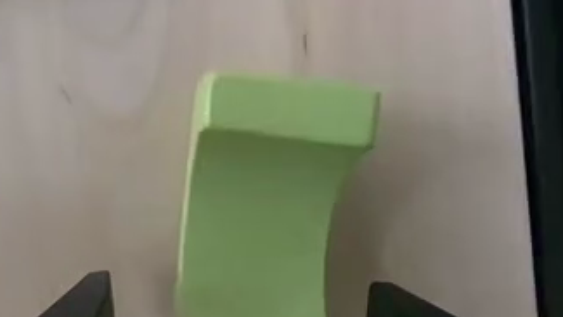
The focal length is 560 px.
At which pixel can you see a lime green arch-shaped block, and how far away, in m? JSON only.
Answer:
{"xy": [262, 278], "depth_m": 0.102}

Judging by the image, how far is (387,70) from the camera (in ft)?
0.40

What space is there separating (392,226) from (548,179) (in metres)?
0.04

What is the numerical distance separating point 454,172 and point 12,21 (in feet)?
0.31

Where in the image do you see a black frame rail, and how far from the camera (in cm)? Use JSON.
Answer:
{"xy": [556, 122], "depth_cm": 13.1}

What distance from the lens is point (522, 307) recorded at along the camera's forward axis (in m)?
0.13

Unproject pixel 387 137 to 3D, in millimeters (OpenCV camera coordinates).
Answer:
(22, -4, 123)

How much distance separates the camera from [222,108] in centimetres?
9.1

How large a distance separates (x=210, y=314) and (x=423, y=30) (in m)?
0.07

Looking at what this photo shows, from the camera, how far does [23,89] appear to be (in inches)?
4.18

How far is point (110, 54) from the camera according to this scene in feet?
0.36

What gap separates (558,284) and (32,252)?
11.7cm

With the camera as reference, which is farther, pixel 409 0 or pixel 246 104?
pixel 409 0

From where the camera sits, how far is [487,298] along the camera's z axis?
0.423 ft

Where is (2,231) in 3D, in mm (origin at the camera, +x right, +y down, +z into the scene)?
(-56, 14, 107)

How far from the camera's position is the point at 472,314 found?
12.8 cm

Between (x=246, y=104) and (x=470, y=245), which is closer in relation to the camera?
(x=246, y=104)

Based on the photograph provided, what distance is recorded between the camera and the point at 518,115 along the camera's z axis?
5.06 inches
